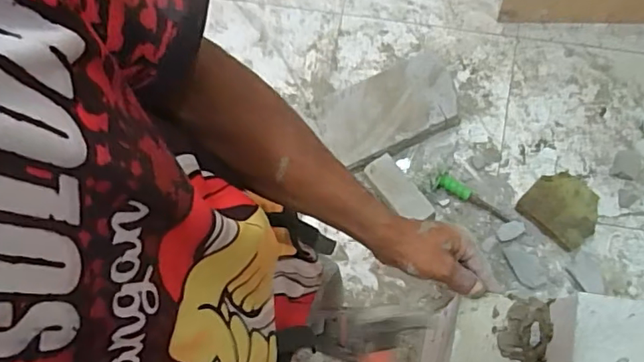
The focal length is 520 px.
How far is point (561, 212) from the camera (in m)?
1.34
